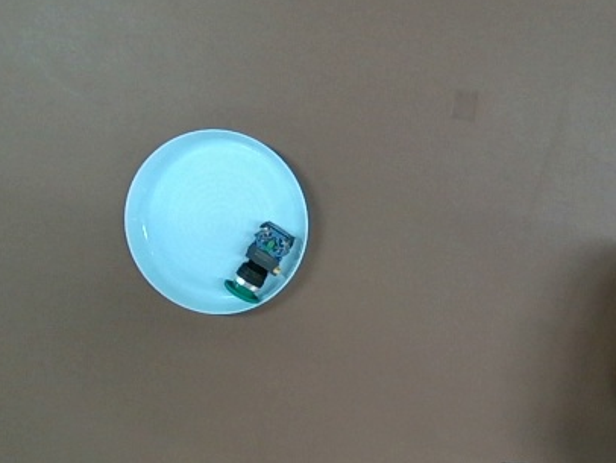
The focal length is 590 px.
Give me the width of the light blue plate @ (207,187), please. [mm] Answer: Around 185 millimeters, I'd say.
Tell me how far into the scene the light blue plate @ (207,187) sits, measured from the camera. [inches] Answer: It's about 23.5 inches away.
